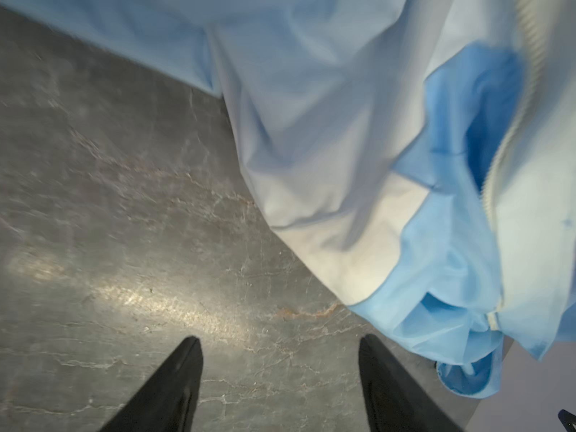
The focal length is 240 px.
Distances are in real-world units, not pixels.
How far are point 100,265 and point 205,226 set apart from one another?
0.256 ft

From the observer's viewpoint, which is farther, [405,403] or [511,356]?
[511,356]

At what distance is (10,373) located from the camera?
6.35 inches

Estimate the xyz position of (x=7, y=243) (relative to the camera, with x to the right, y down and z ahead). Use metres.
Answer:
(-0.177, 0.016, 0.145)

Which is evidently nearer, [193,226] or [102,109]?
[102,109]

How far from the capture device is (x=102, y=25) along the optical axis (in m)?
0.14

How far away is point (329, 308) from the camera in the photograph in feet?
0.95

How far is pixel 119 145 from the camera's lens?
0.523 feet

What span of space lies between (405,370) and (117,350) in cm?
21.6

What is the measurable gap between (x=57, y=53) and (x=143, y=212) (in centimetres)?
10.0

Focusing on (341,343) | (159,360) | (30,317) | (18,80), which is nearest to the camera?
(18,80)

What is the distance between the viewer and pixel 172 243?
0.19 metres

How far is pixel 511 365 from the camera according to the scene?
1.965ft

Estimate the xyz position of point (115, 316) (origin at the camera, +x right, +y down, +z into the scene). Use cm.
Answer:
(-13.5, 7.3, 18.4)

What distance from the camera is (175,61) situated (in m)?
0.16

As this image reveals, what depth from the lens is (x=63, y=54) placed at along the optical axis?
136 mm

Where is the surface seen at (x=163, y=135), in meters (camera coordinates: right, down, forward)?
(-0.090, -0.054, 0.170)

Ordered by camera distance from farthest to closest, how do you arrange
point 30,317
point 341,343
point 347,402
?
point 347,402, point 341,343, point 30,317

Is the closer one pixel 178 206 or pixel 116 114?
pixel 116 114

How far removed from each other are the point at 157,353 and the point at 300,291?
0.14m

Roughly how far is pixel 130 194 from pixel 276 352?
0.687ft

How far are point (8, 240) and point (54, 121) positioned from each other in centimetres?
7.6

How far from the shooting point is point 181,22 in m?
0.16
